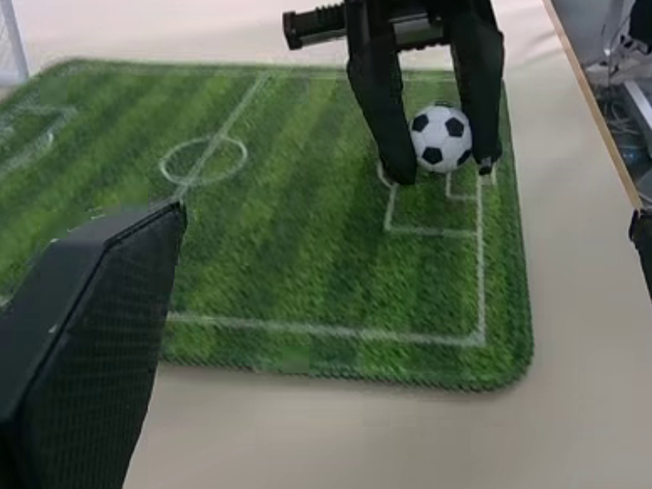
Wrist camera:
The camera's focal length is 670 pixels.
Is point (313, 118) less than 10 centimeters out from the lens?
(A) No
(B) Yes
A
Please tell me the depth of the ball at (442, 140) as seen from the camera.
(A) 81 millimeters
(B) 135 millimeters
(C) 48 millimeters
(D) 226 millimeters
D
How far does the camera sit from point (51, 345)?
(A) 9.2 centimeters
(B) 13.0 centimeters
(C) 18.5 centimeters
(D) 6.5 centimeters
D
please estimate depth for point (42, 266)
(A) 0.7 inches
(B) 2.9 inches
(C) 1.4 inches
B
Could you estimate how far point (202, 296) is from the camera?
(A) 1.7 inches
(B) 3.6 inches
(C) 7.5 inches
C
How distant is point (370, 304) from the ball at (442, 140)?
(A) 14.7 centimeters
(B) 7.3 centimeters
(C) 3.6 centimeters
B
